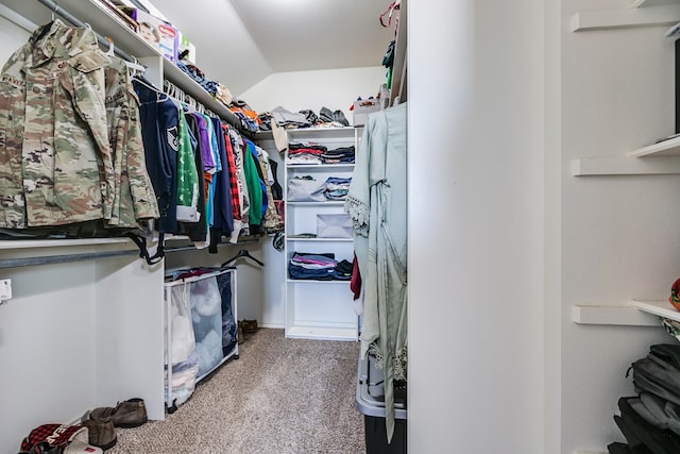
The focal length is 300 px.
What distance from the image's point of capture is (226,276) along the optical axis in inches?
84.5

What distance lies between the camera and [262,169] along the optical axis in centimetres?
237

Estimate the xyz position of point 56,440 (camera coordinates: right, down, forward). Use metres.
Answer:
(-1.12, 0.84, 1.17)

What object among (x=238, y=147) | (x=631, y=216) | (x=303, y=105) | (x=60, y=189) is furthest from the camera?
(x=303, y=105)

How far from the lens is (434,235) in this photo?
2.79ft

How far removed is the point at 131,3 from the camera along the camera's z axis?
4.84 feet

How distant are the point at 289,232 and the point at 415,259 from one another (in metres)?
2.03

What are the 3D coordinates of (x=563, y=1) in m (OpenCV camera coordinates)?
(0.56, -0.57, 0.74)

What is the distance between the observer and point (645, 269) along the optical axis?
73cm

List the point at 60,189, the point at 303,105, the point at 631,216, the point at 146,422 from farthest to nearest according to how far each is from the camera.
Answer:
1. the point at 303,105
2. the point at 146,422
3. the point at 60,189
4. the point at 631,216

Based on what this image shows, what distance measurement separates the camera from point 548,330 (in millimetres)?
792

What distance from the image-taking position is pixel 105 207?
3.64 feet

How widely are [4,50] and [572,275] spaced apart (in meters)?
2.08

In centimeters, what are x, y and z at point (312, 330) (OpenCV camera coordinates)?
(-26, 98, 281)

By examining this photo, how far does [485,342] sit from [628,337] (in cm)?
33

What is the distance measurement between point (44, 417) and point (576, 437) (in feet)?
6.52

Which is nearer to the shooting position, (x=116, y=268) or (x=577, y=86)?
(x=577, y=86)

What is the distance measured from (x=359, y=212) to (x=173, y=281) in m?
1.23

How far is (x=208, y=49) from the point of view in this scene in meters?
2.15

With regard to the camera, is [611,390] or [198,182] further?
[198,182]

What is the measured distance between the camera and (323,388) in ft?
5.87

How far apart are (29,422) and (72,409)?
191 mm
